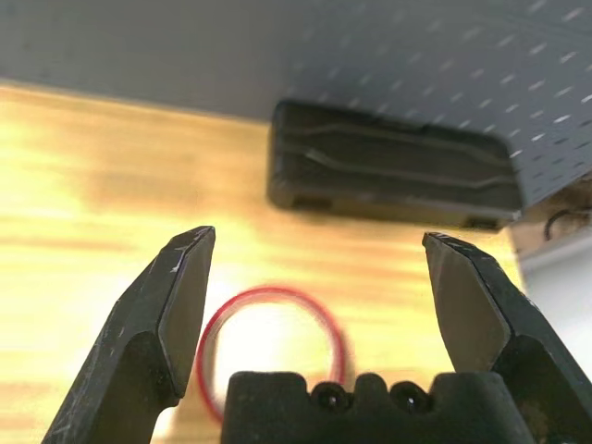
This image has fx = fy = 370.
Query: Of the black block at (393, 170) and the point at (227, 327), which is a longer way from the camera?
Result: the black block at (393, 170)
Query: Of the point at (479, 400) and the point at (197, 379), which is a longer way from the camera?
Result: the point at (197, 379)
Query: Of the point at (299, 380) and the point at (327, 121), which is a longer way from the camera?
Result: the point at (327, 121)
